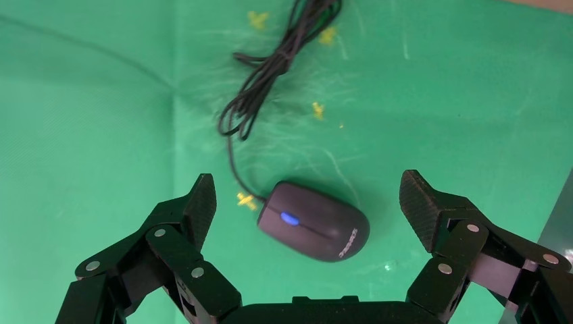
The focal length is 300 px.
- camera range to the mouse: 0.265 m.
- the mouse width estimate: 0.061 m.
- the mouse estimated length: 0.103 m.
